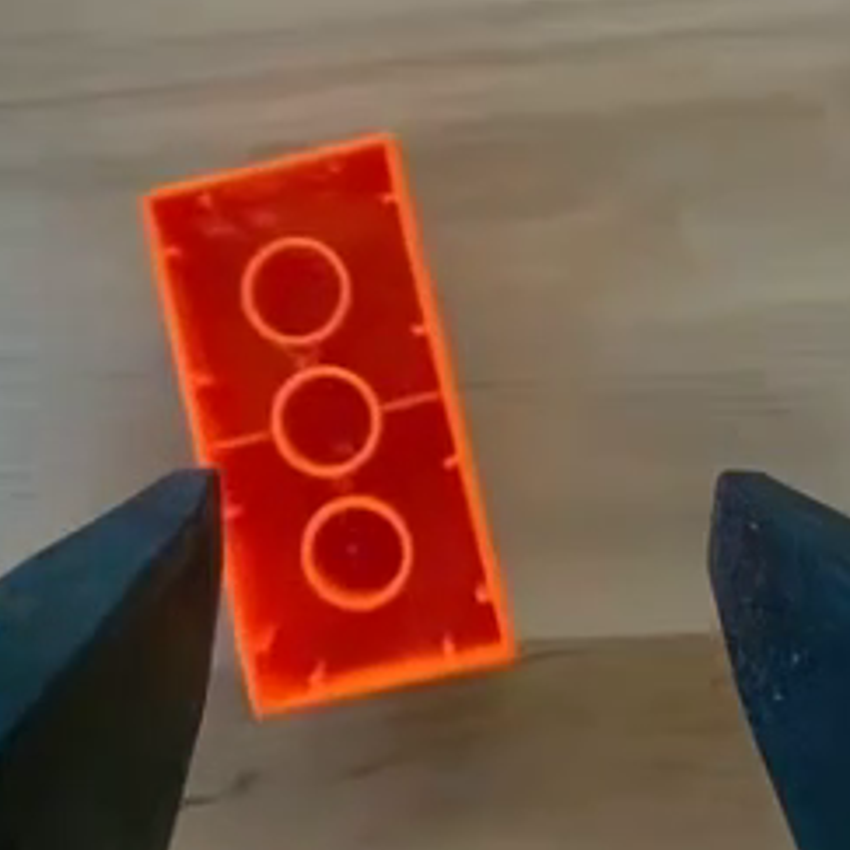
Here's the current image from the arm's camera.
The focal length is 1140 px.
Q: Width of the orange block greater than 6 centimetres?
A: No
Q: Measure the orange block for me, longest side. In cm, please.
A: ~6.5 centimetres
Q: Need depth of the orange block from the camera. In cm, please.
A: ~13.8 centimetres
